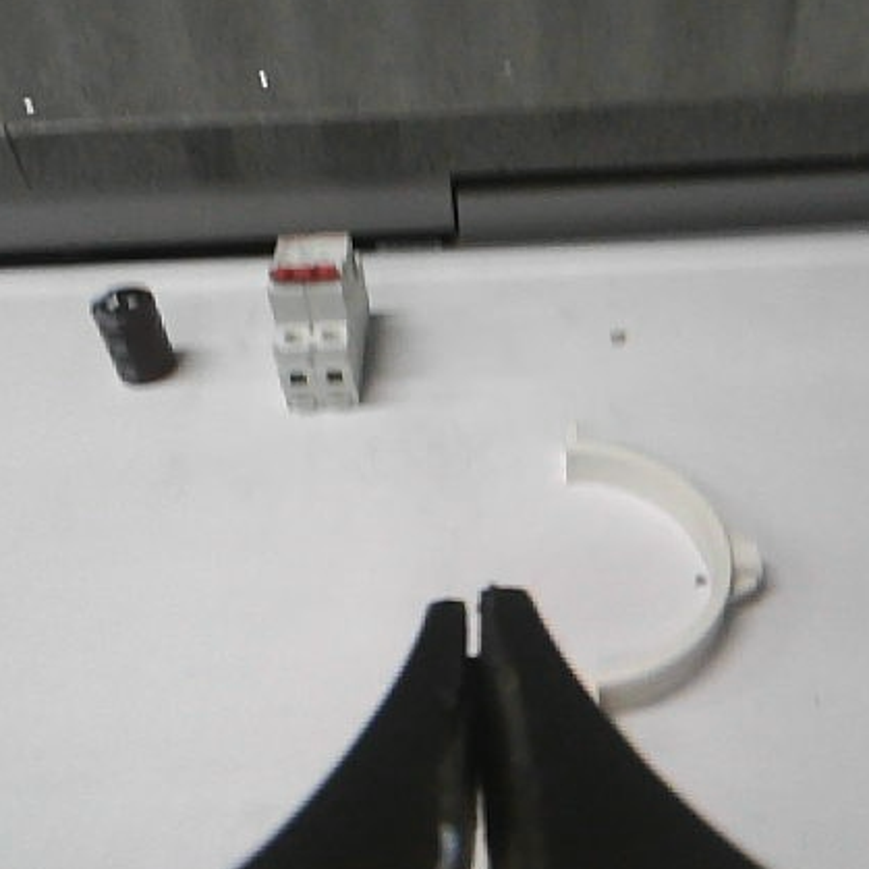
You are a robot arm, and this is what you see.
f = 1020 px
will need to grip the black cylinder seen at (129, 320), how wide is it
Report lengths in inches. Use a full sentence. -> A grasp on the black cylinder seen at (129, 320) requires a jaw opening of about 1.1 inches.
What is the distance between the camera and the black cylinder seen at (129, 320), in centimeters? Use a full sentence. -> Seen from the camera, the black cylinder seen at (129, 320) lies at a depth of 49.4 centimeters.
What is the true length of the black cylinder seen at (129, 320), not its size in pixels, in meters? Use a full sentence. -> Physically, the black cylinder seen at (129, 320) is about 0.049 meters in length.
